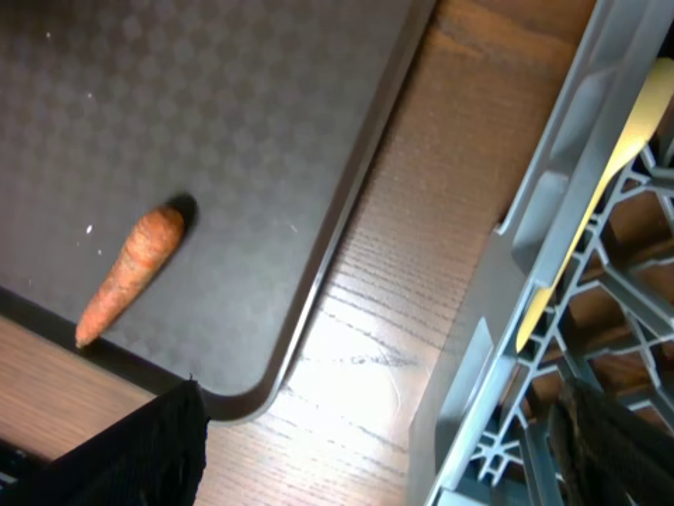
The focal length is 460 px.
If the grey rack @ (x=478, y=437) were slid sideways to the farther side edge of the photo, which edge would it reach, left or right?
Left
If I nudge the orange carrot @ (x=153, y=239) horizontally to decrease its separation from the gripper, does it move left or right?
Right
Would someone who claims the grey rack @ (x=478, y=437) lies left of the image centre be mistaken?
Yes
